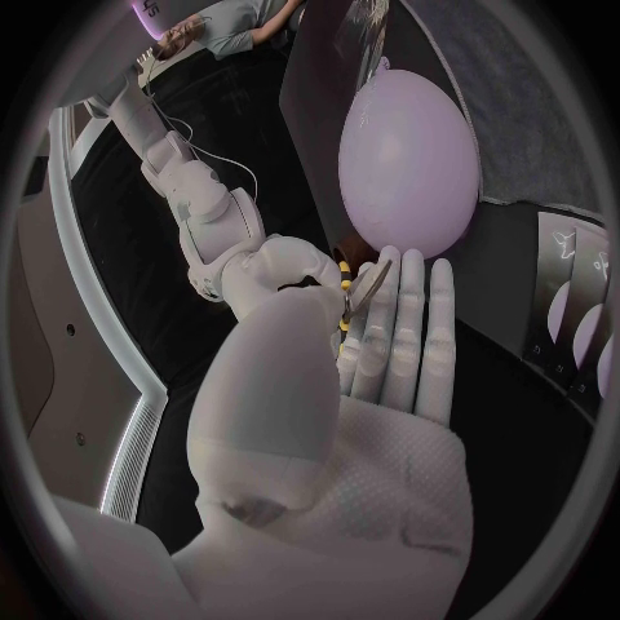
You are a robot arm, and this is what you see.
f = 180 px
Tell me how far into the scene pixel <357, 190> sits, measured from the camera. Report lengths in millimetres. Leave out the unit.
152
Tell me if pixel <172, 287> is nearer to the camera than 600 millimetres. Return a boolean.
false
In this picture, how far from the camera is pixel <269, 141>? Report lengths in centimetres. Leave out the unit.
93.5
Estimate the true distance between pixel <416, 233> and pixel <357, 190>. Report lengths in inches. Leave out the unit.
2.6
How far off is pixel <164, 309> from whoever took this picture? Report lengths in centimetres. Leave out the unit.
109.3
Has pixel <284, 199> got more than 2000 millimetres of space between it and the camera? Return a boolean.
false
